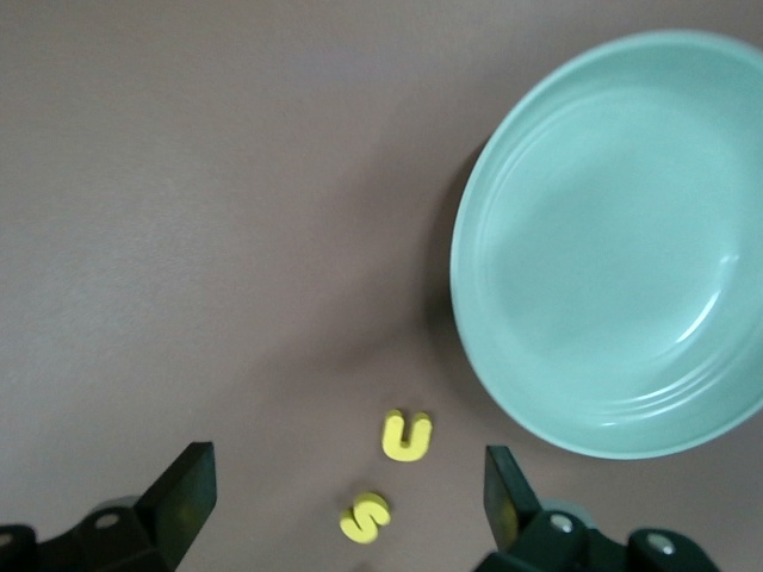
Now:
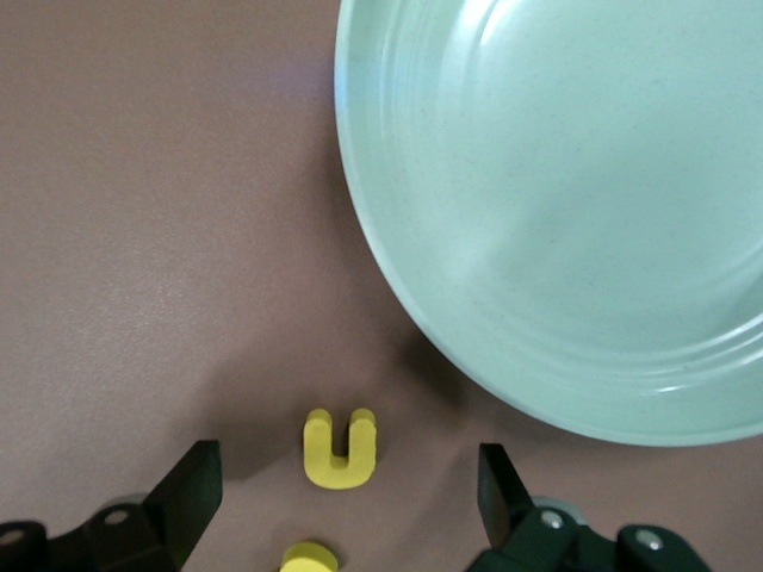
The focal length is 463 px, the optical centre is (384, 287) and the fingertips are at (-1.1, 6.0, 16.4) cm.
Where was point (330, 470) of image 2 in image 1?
[398, 448]
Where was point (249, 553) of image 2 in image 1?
[333, 495]
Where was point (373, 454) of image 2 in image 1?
[428, 442]
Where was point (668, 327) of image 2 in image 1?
[615, 385]
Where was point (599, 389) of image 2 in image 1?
[571, 419]
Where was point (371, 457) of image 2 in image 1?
[426, 443]
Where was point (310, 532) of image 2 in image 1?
[375, 487]
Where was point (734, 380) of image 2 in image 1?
[654, 422]
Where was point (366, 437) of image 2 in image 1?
[425, 431]
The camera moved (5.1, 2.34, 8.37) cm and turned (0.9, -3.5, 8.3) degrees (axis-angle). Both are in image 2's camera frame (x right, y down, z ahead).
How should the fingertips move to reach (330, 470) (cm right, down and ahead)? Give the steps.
In image 1: (398, 448)
Lens distortion: small
Corrected for the turn = (398, 448) rotated by (-0.9, 3.5, -8.3) degrees = (450, 451)
Parallax in x = 450 - 330 = 120 px
Pixels from centre = 450 - 384 = 66 px
Depth = (focal length × move right - pixels from centre × move ahead) / parallax = (463 × 5.1 - 66 × 8.37) / 120 = (2361.3 - 552.42) / 120 = 1808.88 / 120 = 15.1 cm
Right of the camera = (x - centre x) × depth / focal length = (330 - 384) × 15.1 / 463 = -1.8 cm
Down from the camera = (y - centre y) × depth / focal length = (470 - 287) × 15.1 / 463 = 6.0 cm
From the fingertips = (right, down, depth) - fingertips = (-1.8, 6.0, 15.1) - (-1.1, 6.0, 16.4) = (-0.7, 0.0, -1.3) cm
Between the fingers? yes
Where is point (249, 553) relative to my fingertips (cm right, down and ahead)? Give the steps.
In image 1: (333, 495)
Lens distortion: small
Corrected for the turn = (333, 495) rotated by (-0.9, 3.5, -8.3) degrees = (392, 506)
Parallax in x = 392 - 249 = 143 px
Pixels from centre = 392 - 384 = 8 px
Depth = (focal length × move right - pixels from centre × move ahead) / parallax = (463 × 5.1 - 8 × 8.37) / 143 = (2361.3 - 66.96) / 143 = 2294.34 / 143 = 16.0 cm
Right of the camera = (x - centre x) × depth / focal length = (249 - 384) × 16.0 / 463 = -4.7 cm
Down from the camera = (y - centre y) × depth / focal length = (553 - 287) × 16.0 / 463 = 9.2 cm
From the fingertips = (right, down, depth) - fingertips = (-4.7, 9.2, 16.0) - (-1.1, 6.0, 16.4) = (-3.6, 3.2, -0.4) cm
Between the fingers? no
